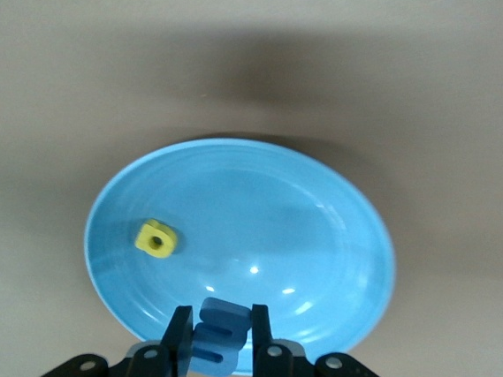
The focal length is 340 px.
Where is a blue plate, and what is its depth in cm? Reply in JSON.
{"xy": [276, 231], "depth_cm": 22.4}
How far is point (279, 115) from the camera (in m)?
0.191
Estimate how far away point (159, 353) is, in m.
0.117
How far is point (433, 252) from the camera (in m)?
0.225
